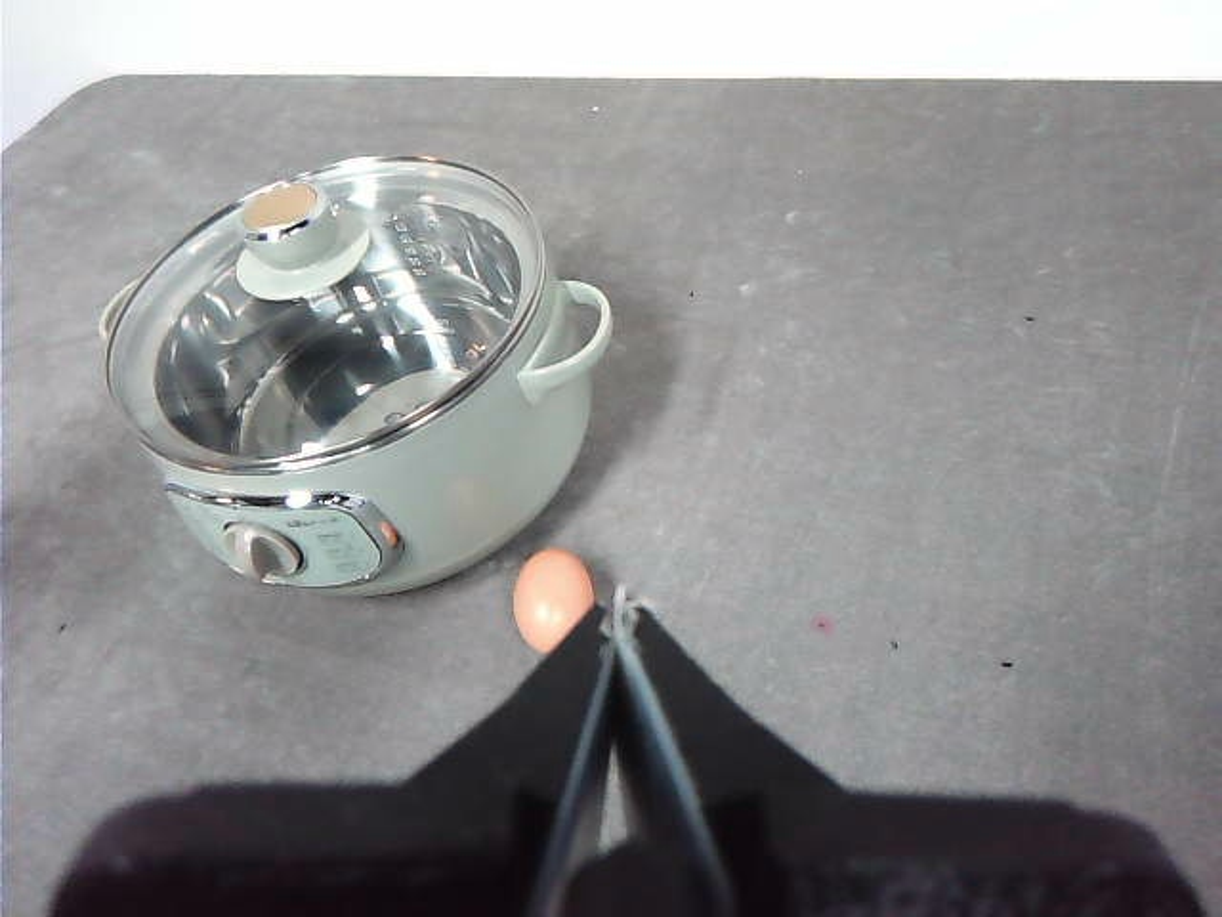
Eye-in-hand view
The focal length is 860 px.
Treating the image as a 2D array with row 0 at the bottom, is the egg at pixel (554, 591) in a lower-numbered row than the lid at pixel (333, 310)?
Answer: Yes
A mislabeled point sits on the lid at pixel (333, 310) although it was supposed to mark the egg at pixel (554, 591). Is the mistake an offset to the left or right?
Answer: Left
If a robot mixed up left and right and fetched what it thought was the right one of the lid at pixel (333, 310) and the egg at pixel (554, 591) in this image, which would it bring, the lid at pixel (333, 310) or the egg at pixel (554, 591)?
Answer: The lid
For a loop over y counting down from height-1 in top-left-origin pixel coordinates, which is reached first, the egg at pixel (554, 591) or the lid at pixel (333, 310)?
Answer: The egg
